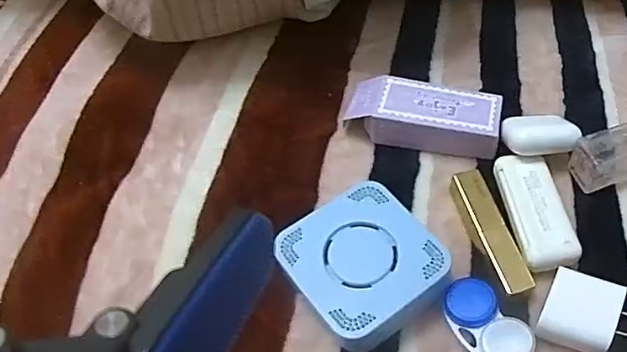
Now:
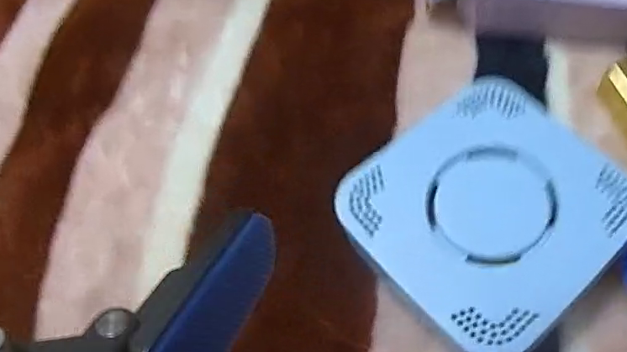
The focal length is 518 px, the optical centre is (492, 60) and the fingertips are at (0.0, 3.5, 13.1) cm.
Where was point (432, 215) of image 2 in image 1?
[326, 258]
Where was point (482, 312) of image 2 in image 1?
[345, 312]
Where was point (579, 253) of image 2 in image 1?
[405, 287]
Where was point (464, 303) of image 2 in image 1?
[336, 306]
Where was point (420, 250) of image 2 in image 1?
[318, 277]
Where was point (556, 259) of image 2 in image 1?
[391, 288]
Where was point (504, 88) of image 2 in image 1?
[377, 187]
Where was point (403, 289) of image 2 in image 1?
[308, 299]
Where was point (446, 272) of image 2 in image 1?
[330, 290]
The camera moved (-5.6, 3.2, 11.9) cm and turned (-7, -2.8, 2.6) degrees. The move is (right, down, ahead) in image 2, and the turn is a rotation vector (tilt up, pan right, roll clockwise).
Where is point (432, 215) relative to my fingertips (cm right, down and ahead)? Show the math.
In image 1: (326, 258)
Lens distortion: too large to triangulate
Estimated depth ≈ 15.7 cm
Right of the camera ≈ -1.9 cm
Down from the camera ≈ 4.9 cm
Offset = (right, down, depth) - fingertips = (-1.9, 4.9, 15.7) - (0.0, 3.5, 13.1) = (-1.9, 1.4, 2.6) cm
Between the fingers? no
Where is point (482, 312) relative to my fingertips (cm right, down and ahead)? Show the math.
In image 1: (345, 312)
Lens distortion: too large to triangulate
Estimated depth ≈ 13.6 cm
Right of the camera ≈ -0.3 cm
Down from the camera ≈ 7.2 cm
Offset = (right, down, depth) - fingertips = (-0.3, 7.2, 13.6) - (0.0, 3.5, 13.1) = (-0.3, 3.7, 0.5) cm
Between the fingers? no
